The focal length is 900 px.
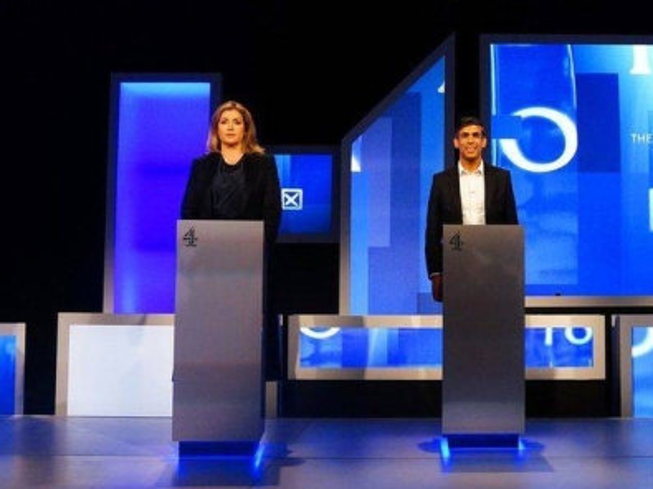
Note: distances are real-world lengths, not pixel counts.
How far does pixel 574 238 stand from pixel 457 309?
178 centimetres

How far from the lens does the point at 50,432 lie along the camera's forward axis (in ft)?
14.4

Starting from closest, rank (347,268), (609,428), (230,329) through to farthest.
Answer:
(230,329), (609,428), (347,268)

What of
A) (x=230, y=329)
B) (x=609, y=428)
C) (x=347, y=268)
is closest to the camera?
(x=230, y=329)

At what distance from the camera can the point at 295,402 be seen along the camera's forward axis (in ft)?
16.6

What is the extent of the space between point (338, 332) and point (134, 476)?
6.47 ft

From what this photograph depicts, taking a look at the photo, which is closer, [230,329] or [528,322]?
[230,329]

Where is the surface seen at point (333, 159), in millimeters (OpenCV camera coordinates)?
(40, -514, 5449)

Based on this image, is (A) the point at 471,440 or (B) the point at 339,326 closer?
(A) the point at 471,440

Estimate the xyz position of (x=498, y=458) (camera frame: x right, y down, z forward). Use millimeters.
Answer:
(675, 841, 3537)

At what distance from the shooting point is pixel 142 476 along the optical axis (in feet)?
10.5

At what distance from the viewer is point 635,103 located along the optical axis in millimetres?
5262

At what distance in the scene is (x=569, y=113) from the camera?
526 centimetres

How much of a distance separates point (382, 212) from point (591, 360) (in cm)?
147

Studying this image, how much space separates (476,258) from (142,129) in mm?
2514

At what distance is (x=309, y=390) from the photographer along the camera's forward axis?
5.05m

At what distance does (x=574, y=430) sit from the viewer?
440 centimetres

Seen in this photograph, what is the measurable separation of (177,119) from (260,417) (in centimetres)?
243

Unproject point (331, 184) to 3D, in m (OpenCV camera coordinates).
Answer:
(0.03, -0.36, 5.45)

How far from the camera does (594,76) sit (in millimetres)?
5284

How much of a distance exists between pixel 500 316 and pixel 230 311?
111cm

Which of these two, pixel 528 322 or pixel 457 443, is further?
pixel 528 322

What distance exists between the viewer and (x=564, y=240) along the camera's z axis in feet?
17.1
